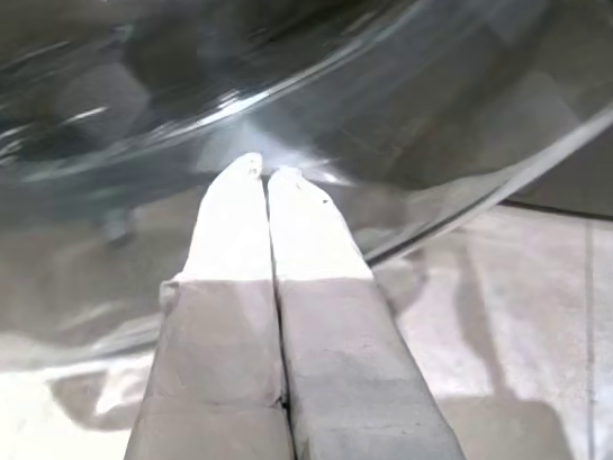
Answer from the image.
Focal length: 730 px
Q: Is the point at (429, 287) nearer than 1.7 metres to the camera or not?
A: yep
Q: distance from camera to the point at (551, 262)? [metres]
A: approx. 0.798 metres
Q: Depth reading at the point at (472, 322)? [metres]
A: approx. 0.762 metres
Q: What depth does the camera see the point at (584, 292) at? [metres]
A: approx. 0.791 metres
Q: How far into the scene is the point at (520, 235), counting from the camera? [metres]
A: approx. 0.805 metres
Q: Tell me the distance from the viewpoint to the point at (407, 296). [metres]
A: approx. 0.763 metres
